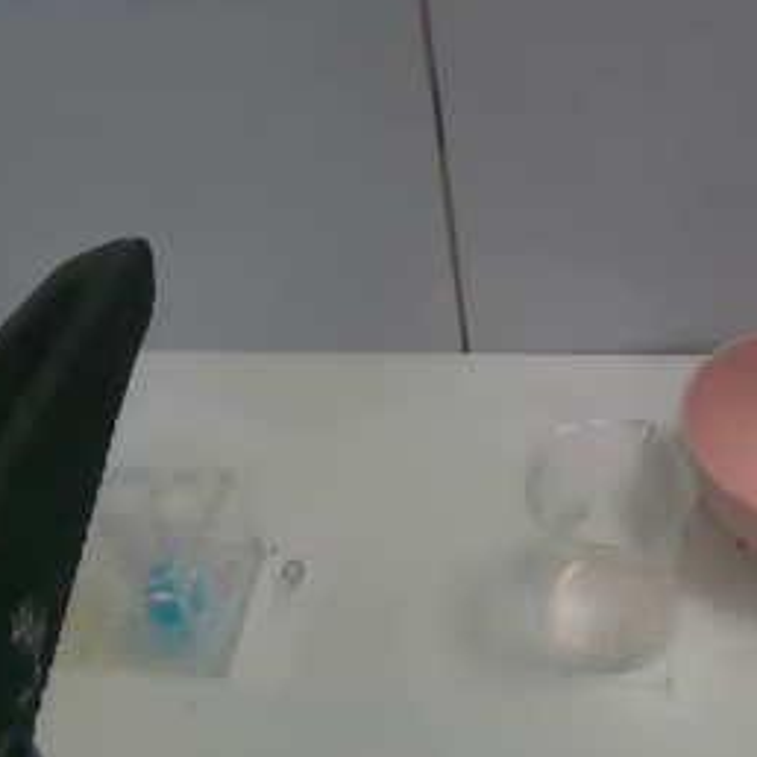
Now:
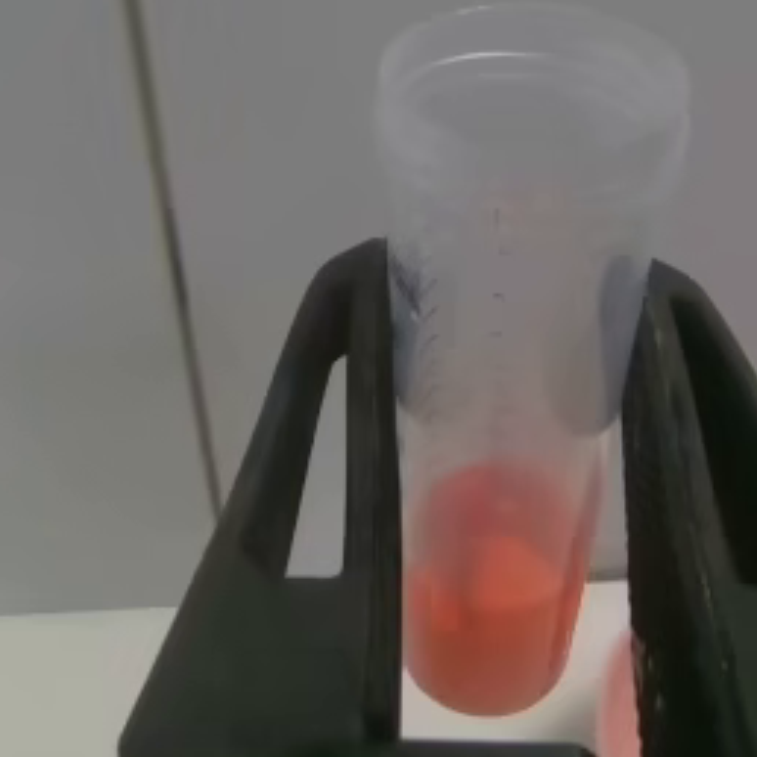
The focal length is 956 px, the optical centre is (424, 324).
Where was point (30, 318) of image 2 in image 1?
[346, 145]
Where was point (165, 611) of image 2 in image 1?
[419, 350]
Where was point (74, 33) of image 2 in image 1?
out of view
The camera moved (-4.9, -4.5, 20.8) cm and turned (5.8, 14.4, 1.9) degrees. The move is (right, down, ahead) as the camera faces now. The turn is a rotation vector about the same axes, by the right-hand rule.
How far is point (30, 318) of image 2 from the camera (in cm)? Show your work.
Same point in image 1: (346, 145)
Lens distortion: small
With the camera's turn undone = (346, 145) rotated by (-5.8, -14.4, -1.9) degrees = (92, 244)
Parallax in y = 244 - 318 = -74 px
Pixels from centre = 244 - 324 = -80 px
Depth = (focal length × move down - pixels from centre × move ahead) / parallax = (956 × (-4.5) - (-80) × 20.8) / (-74) = (-4302 - (-1664)) / (-74) = -2638 / (-74) = 35.6 cm
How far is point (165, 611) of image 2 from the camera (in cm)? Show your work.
Same point in image 1: (419, 350)
Lens distortion: small
With the camera's turn undone = (419, 350) rotated by (-5.8, -14.4, -1.9) degrees = (175, 455)
Parallax in y = 455 - 611 = -156 px
Pixels from centre = 455 - 324 = 131 px
Depth = (focal length × move down - pixels from centre × move ahead) / parallax = (956 × (-4.5) - 131 × 20.8) / (-156) = (-4302 - 2724.8) / (-156) = -7026.8 / (-156) = 45.0 cm
